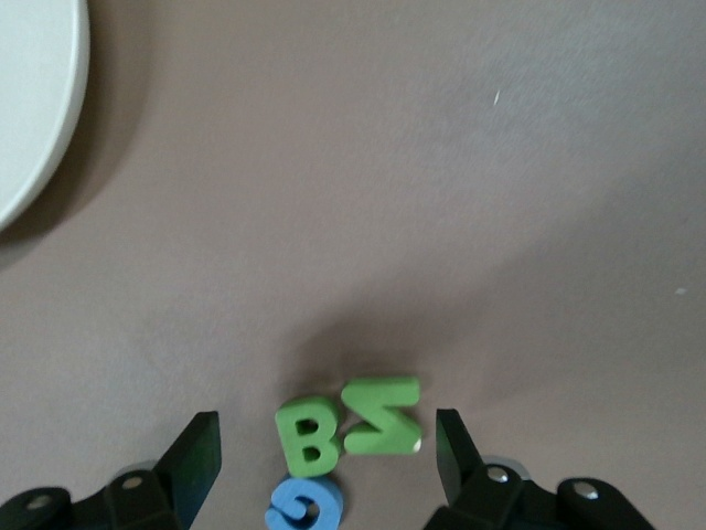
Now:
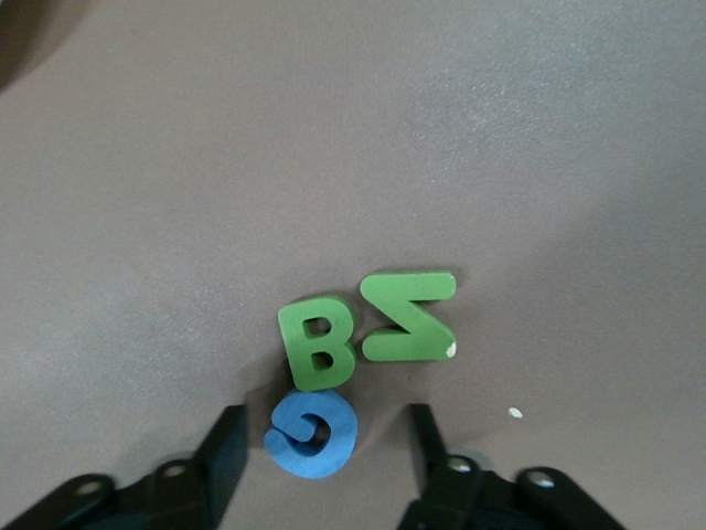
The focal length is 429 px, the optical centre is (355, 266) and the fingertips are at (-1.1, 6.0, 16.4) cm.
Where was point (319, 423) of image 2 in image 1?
[310, 504]
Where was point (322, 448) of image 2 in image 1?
[312, 525]
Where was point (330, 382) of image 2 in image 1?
[318, 471]
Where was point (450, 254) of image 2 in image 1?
[417, 362]
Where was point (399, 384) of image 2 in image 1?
[376, 471]
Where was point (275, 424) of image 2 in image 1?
[274, 504]
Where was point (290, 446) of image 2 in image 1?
[286, 522]
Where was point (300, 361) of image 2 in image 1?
[293, 454]
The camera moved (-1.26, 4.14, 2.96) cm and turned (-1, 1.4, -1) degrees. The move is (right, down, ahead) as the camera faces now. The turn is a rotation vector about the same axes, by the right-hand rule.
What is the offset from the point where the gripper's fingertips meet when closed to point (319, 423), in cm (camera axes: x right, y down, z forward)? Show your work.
Same point in image 1: (310, 504)
Lens distortion: small
With the camera's turn undone = (310, 504) rotated by (1, -1.4, 1) degrees = (296, 494)
Parallax in y = 494 - 423 = 71 px
Pixels from centre = 494 - 266 = 228 px
Depth = (focal length · move down - pixels from centre · move ahead) / parallax = (429 · 4.14 - 228 · 2.96) / 71 = (1776.06 - 674.88) / 71 = 1101.18 / 71 = 15.5 cm
Right of the camera = (x - centre x) · depth / focal length = (319 - 355) · 15.5 / 429 = -1.3 cm
Down from the camera = (y - centre y) · depth / focal length = (423 - 266) · 15.5 / 429 = 5.7 cm
Offset = (right, down, depth) - fingertips = (-1.3, 5.7, 15.5) - (-1.1, 6.0, 16.4) = (-0.2, -0.3, -0.9) cm
Between the fingers? yes
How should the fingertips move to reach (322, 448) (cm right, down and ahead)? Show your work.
Same point in image 1: (312, 525)
Lens distortion: small
With the camera's turn undone = (312, 525) rotated by (1, -1.4, 1) degrees = (297, 515)
Parallax in y = 515 - 448 = 67 px
Pixels from centre = 515 - 266 = 249 px
Depth = (focal length · move down - pixels from centre · move ahead) / parallax = (429 · 4.14 - 249 · 2.96) / 67 = (1776.06 - 737.04) / 67 = 1039.02 / 67 = 15.5 cm
Right of the camera = (x - centre x) · depth / focal length = (322 - 355) · 15.5 / 429 = -1.2 cm
Down from the camera = (y - centre y) · depth / focal length = (448 - 266) · 15.5 / 429 = 6.6 cm
Offset = (right, down, depth) - fingertips = (-1.2, 6.6, 15.5) - (-1.1, 6.0, 16.4) = (-0.1, 0.6, -0.9) cm
Between the fingers? yes
